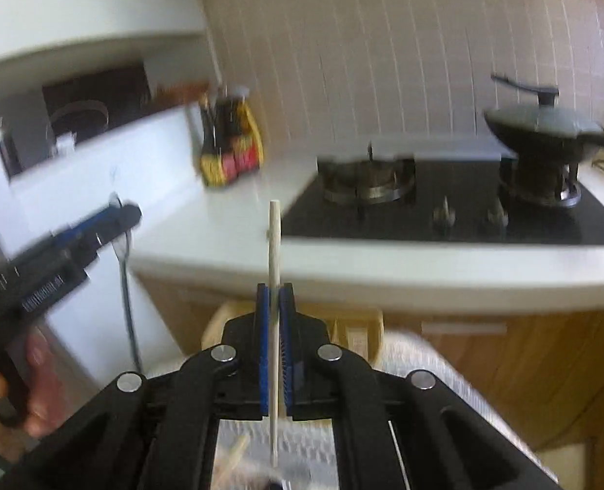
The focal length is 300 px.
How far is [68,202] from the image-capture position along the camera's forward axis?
0.461m

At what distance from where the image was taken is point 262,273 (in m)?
0.453

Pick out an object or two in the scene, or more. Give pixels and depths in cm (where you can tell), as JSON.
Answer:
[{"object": "basket", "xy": [217, 325]}, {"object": "single wooden chopstick", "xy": [274, 247]}, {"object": "cloth", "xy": [417, 359], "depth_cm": 37.8}]

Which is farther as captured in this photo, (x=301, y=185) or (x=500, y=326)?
(x=301, y=185)

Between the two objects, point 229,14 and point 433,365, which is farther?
point 229,14

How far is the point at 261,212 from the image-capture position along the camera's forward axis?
2.079ft

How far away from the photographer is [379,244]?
1.490ft

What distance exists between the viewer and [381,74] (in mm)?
736

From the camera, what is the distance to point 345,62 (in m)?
0.748

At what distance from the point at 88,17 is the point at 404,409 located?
80.7cm

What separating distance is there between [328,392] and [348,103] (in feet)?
2.898

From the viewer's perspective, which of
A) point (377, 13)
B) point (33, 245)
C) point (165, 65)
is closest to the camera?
point (33, 245)

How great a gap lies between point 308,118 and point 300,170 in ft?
0.643

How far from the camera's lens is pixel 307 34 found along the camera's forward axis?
0.728m

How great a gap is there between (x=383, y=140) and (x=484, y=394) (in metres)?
0.728

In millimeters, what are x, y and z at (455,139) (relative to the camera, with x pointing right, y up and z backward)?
(457, 299, -761)

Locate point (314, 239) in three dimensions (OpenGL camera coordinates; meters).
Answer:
(0.021, 0.008, -0.498)

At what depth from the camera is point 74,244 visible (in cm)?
12.6
